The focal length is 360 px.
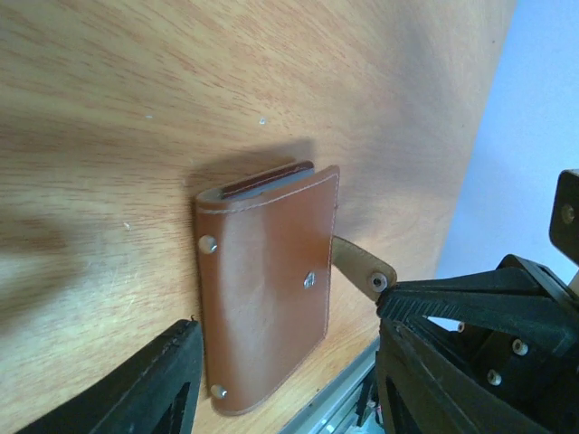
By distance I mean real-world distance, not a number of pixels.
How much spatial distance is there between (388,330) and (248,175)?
0.08 m

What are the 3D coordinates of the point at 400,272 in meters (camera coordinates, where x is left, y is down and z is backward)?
(-0.140, 0.072, -0.436)

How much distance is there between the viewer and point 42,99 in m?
0.08

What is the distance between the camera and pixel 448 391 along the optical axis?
6.0 centimetres

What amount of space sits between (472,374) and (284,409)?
129 mm

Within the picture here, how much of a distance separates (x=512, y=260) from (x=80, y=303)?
0.711ft

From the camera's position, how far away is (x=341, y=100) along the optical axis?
193mm

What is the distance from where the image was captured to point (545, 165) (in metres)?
0.64

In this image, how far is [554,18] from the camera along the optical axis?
2.066 ft

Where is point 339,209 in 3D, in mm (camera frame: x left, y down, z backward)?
(-34, -3, -230)

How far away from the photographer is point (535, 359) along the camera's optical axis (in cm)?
15.7

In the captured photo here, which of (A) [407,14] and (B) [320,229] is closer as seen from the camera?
(B) [320,229]

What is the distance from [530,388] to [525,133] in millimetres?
640

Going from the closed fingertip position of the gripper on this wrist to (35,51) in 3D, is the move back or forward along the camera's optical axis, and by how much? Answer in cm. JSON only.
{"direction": "back", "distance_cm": 2.0}

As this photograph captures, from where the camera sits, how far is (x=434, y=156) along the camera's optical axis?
1.376 feet

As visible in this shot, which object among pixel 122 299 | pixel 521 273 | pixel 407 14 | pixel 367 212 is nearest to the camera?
pixel 122 299

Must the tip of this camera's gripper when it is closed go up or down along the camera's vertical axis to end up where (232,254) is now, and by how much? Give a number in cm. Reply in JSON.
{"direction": "up", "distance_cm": 1.9}

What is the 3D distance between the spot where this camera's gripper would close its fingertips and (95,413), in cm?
5.1

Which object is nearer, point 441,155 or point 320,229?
point 320,229

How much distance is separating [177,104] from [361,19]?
12.8 cm

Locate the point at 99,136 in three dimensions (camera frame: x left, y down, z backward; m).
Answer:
(0.048, -0.020, -0.091)

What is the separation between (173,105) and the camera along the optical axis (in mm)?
106

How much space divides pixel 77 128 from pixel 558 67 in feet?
2.63

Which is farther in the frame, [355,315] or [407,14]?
[355,315]

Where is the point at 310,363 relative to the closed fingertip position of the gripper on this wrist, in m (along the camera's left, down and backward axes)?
(-0.017, 0.077, -0.168)

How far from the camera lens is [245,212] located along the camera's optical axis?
124 millimetres

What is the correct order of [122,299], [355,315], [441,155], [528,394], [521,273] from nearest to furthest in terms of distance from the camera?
[122,299]
[528,394]
[521,273]
[355,315]
[441,155]
